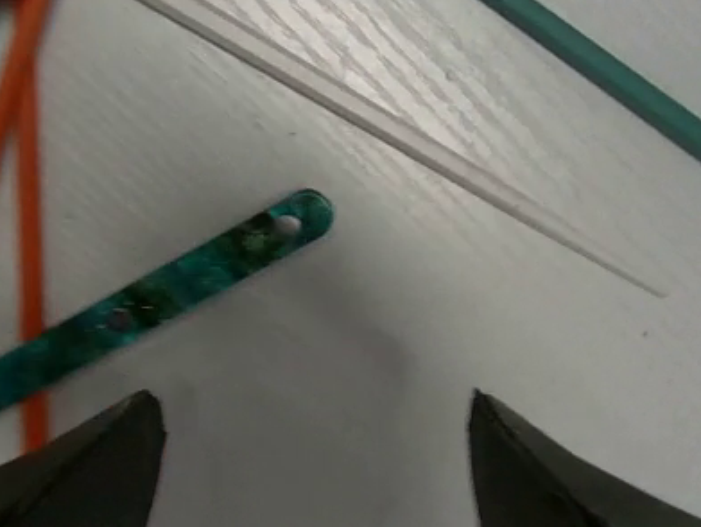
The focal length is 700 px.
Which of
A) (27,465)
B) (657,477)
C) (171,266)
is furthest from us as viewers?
(657,477)

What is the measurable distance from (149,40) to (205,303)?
0.210ft

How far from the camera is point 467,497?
0.197 meters

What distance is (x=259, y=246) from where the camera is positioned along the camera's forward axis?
0.168 meters

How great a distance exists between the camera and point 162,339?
0.592 feet

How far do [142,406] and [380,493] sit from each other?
8.5 cm

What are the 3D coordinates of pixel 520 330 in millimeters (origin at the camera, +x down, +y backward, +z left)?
(18, -189, -46)

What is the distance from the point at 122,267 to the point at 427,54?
3.60 inches

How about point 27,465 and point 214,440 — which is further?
point 214,440

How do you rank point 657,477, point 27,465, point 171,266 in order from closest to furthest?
point 27,465, point 171,266, point 657,477

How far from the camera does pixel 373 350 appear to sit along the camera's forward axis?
18.6cm

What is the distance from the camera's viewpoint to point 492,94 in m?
0.178

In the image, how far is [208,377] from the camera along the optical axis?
18.3 cm

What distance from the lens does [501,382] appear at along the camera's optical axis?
19.2 centimetres

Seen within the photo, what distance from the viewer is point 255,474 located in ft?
0.622

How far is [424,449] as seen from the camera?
0.193 m

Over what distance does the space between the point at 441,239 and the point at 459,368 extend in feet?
0.117

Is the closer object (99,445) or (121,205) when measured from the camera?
(99,445)

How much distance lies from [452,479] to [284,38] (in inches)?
4.93

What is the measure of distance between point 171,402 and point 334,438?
0.045 m

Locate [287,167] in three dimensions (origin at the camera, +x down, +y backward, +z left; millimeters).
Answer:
(-23, -176, 15)

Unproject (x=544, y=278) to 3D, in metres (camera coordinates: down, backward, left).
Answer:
(0.004, -0.188, -0.051)
